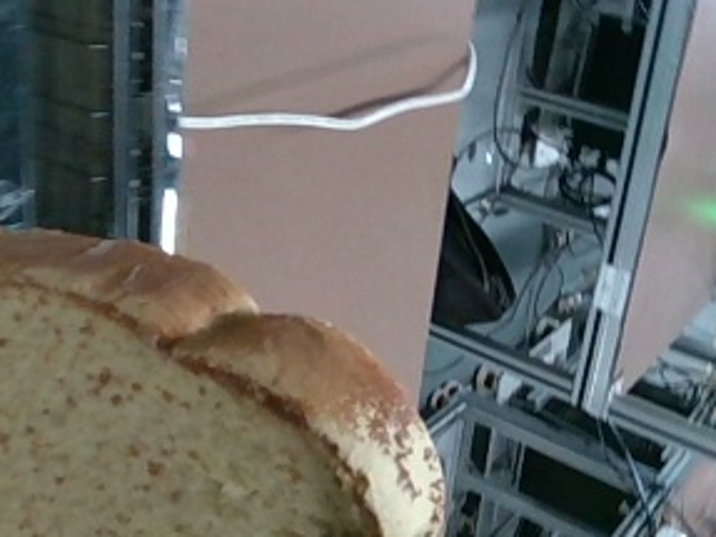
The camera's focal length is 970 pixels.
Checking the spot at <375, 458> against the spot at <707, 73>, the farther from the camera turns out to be the spot at <707, 73>.
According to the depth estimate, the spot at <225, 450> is sixteen centimetres from the camera.
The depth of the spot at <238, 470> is sixteen centimetres.
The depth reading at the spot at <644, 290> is one hundred sixty centimetres.
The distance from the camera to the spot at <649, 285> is one hundred sixty-two centimetres.
